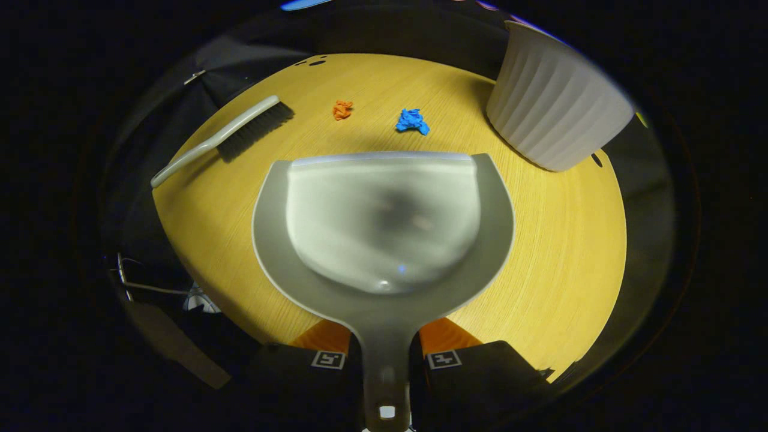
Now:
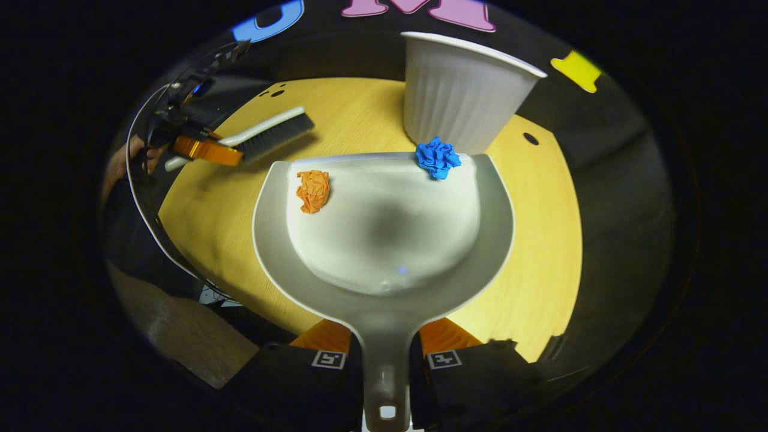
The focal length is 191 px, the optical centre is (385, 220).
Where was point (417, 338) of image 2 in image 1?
on the gripper
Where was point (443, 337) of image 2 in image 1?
on the gripper
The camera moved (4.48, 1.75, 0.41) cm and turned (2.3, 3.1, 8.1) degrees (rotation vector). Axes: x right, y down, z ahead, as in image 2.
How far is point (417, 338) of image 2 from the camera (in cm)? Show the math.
Match in image 1: it moves with the camera, so can't triangulate
Estimated depth ≈ 8.8 cm
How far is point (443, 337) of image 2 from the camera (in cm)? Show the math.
Match in image 1: it moves with the camera, so can't triangulate
Estimated depth ≈ 8.5 cm
